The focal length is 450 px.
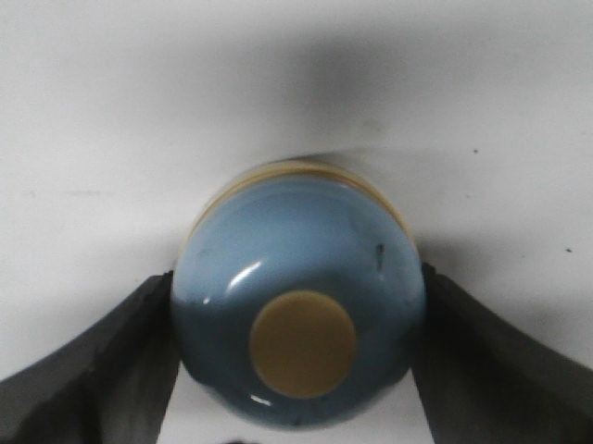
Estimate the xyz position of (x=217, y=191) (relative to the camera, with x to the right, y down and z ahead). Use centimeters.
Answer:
(-2.3, -0.3, 12.9)

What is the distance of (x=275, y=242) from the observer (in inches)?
3.49

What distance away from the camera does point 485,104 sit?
0.416 feet

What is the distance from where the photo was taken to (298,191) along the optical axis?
0.095 metres

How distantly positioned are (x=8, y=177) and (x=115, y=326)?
68mm

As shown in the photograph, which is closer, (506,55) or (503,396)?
(503,396)

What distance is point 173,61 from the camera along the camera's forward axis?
0.409 feet

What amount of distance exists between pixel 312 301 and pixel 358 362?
0.018m

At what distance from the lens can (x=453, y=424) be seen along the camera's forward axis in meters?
0.096

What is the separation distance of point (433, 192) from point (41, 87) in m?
0.113

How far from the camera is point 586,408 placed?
0.063 m

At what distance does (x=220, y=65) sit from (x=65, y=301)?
0.267 ft

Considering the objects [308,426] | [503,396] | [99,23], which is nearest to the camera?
[503,396]

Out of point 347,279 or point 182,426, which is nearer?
point 347,279

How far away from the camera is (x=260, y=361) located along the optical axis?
8.8cm

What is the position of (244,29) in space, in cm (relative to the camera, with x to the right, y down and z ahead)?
(-1.4, -4.7, 12.4)

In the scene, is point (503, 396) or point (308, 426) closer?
point (503, 396)

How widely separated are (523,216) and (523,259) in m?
0.013

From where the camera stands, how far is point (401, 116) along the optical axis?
0.127 metres

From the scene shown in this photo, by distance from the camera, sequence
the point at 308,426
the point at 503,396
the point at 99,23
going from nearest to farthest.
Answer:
the point at 503,396 < the point at 308,426 < the point at 99,23

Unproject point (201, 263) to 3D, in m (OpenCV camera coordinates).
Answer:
(-0.020, 0.013, 0.093)

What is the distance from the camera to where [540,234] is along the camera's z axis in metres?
0.131

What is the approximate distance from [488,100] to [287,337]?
86 millimetres
